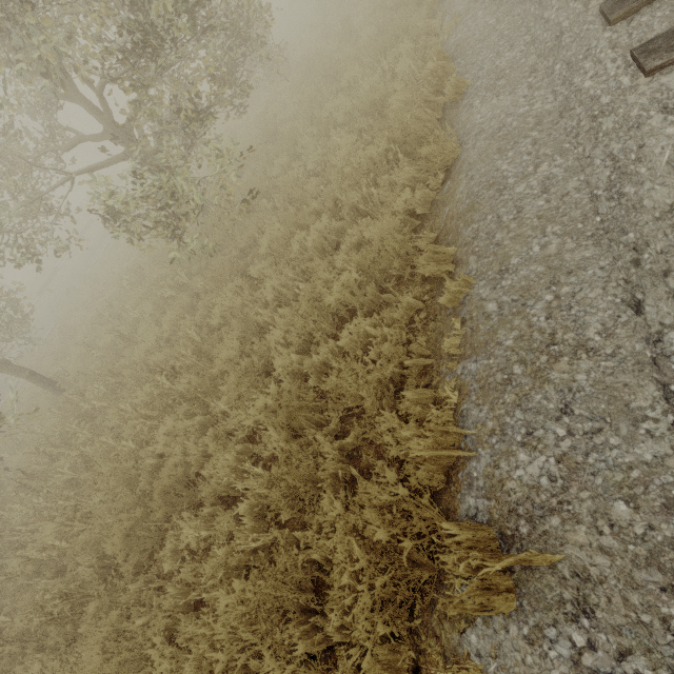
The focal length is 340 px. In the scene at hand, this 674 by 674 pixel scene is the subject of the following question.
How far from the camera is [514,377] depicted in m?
2.40

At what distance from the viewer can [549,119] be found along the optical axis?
3.36 meters

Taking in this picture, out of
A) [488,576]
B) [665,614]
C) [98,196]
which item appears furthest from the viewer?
[98,196]

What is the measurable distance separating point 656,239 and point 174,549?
5.68 meters

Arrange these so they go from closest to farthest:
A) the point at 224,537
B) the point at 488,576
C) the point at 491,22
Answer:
the point at 488,576 < the point at 224,537 < the point at 491,22

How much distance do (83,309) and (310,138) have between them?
11219 millimetres

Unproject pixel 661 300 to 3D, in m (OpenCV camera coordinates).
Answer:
(1.95, -0.22, 2.02)

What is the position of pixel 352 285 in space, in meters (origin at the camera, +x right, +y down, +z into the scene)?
(0.19, -0.63, 4.13)

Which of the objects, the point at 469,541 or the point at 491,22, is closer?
the point at 469,541

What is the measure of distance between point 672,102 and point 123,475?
7323mm

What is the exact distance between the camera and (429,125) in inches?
193

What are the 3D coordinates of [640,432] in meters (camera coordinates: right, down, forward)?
(1.67, 0.52, 1.85)

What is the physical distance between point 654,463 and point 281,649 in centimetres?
299

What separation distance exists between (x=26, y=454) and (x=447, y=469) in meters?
9.77

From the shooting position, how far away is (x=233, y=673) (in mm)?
2814

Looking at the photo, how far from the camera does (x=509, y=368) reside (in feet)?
8.06

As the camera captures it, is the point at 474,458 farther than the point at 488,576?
Yes

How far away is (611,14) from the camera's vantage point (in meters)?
3.25

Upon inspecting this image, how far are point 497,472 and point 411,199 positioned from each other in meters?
3.57

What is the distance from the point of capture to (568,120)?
3.18m

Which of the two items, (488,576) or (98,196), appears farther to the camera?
(98,196)

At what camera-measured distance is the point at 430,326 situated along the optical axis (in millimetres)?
3596

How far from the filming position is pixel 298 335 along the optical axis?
4504mm
